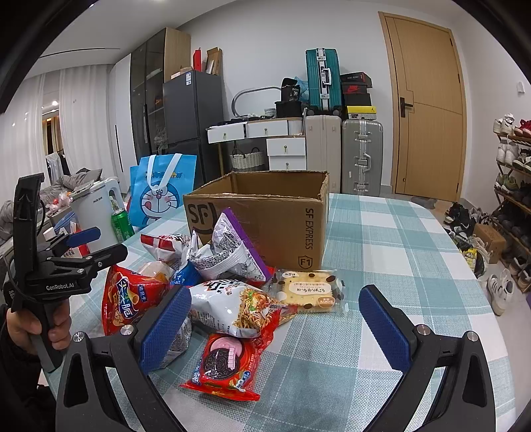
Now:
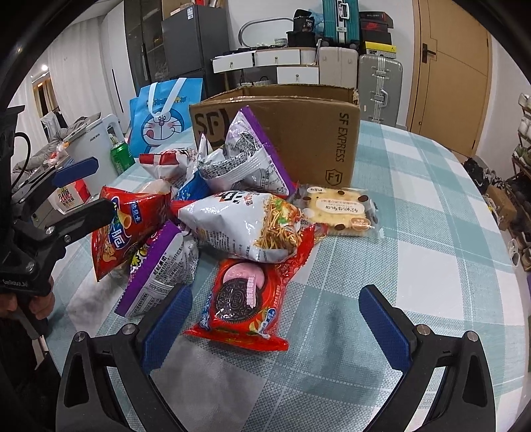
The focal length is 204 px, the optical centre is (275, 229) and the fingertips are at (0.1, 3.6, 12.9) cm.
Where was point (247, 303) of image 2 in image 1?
[228, 366]
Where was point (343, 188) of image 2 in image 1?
[314, 271]
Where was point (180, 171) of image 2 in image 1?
[176, 256]
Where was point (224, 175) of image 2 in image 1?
[211, 268]
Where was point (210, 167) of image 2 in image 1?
[200, 261]
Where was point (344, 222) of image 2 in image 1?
[312, 302]
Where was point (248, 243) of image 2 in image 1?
[229, 323]
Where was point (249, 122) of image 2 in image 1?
[231, 222]
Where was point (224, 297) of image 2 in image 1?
[211, 362]
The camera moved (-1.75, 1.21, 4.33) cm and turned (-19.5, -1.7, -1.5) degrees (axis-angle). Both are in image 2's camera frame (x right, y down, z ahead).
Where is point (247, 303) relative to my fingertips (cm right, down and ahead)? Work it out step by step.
Match in image 1: (228, 366)
Lens distortion: too large to triangulate
Depth ≈ 11.4 cm
Right of the camera ≈ -1.6 cm
Down from the camera ≈ 4.3 cm
From the fingertips = (right, down, depth) - fingertips = (-1.6, 4.3, 11.4) - (0.1, 3.6, 12.9) = (-1.7, 0.7, -1.5) cm
Between the fingers? yes
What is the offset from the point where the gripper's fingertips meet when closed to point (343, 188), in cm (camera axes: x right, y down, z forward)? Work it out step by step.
Match in image 1: (314, 271)
Lens distortion: too large to triangulate
Depth ≈ 21.4 cm
Right of the camera ≈ 7.5 cm
Down from the camera ≈ -4.6 cm
From the fingertips = (right, down, depth) - fingertips = (7.5, -4.6, 21.4) - (0.1, 3.6, 12.9) = (7.4, -8.2, 8.5) cm
Between the fingers? no
